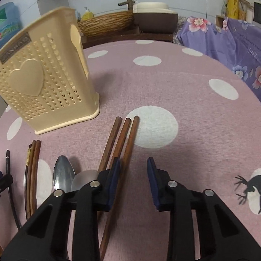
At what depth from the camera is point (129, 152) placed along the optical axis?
0.449 ft

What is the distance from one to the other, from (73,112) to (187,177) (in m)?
0.169

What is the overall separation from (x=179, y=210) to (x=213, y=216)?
22 millimetres

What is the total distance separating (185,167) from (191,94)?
12.5cm

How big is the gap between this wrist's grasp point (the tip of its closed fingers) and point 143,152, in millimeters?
18

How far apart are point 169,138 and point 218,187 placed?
0.086 m

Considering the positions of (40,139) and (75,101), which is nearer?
(75,101)

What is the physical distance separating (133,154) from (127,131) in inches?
1.27

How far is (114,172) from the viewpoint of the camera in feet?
0.313

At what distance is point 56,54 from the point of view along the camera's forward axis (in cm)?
9.0

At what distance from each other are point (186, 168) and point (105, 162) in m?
0.090

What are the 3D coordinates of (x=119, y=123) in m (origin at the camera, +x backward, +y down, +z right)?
(-0.163, -0.010, -0.015)

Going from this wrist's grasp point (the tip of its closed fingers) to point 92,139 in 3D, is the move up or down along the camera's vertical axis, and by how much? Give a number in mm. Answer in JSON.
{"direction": "up", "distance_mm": 24}

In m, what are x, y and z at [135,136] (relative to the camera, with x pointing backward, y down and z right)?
(-0.152, 0.008, 0.006)

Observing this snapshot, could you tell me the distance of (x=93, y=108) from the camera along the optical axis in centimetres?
17.2

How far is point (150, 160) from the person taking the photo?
4.38 inches

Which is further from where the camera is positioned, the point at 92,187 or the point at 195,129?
the point at 195,129

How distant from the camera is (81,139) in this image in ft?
0.524

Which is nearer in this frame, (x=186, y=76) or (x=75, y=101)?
(x=75, y=101)

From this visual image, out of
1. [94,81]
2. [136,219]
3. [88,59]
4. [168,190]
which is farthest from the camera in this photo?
[88,59]

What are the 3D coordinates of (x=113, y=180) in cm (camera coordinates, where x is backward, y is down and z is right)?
(-8.8, 3.8, -1.3)

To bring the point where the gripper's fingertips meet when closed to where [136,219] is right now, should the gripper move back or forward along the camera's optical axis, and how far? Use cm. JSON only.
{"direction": "back", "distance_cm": 3.2}

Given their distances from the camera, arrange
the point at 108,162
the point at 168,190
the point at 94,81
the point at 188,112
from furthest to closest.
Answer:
the point at 94,81
the point at 188,112
the point at 108,162
the point at 168,190

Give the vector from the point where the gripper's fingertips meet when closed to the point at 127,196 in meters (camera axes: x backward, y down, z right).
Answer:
(0.017, 0.031, -0.007)

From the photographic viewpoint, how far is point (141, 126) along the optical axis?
0.523 feet

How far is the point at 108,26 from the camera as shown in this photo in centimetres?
49.7

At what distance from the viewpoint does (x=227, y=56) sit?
0.433 m
